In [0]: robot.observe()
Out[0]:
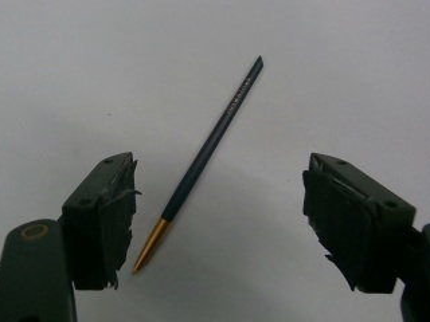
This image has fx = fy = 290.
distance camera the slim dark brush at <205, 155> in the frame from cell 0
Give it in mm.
169 millimeters

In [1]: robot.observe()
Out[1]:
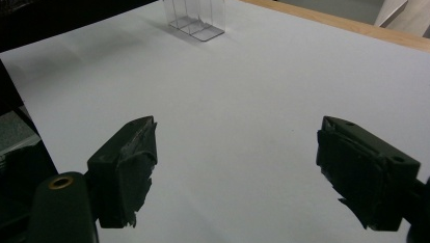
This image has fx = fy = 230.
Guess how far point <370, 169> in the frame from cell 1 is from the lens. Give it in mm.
69 millimeters

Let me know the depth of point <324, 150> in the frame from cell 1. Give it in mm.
91 millimeters

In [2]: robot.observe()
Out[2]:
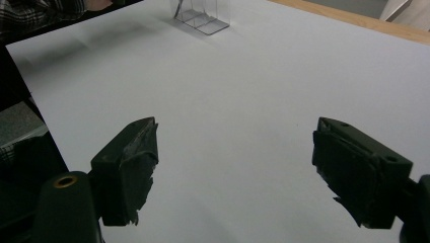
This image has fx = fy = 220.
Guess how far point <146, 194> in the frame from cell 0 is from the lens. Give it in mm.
171 millimeters

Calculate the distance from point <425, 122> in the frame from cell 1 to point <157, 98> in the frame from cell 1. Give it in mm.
328 millimeters

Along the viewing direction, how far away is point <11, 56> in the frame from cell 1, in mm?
430 millimeters

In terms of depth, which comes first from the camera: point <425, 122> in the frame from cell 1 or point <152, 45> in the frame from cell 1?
Point <425, 122> in the frame from cell 1

